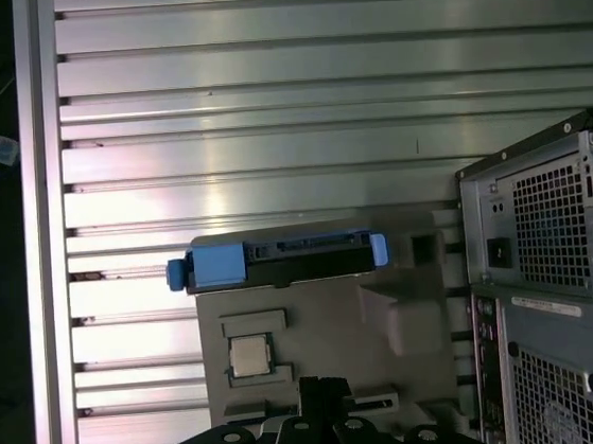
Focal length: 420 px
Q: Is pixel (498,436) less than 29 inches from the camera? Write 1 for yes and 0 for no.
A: 1
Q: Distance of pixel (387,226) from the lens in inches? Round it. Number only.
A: 15
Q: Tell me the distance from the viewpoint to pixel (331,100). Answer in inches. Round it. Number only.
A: 15
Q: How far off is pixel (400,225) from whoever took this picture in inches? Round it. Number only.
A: 15
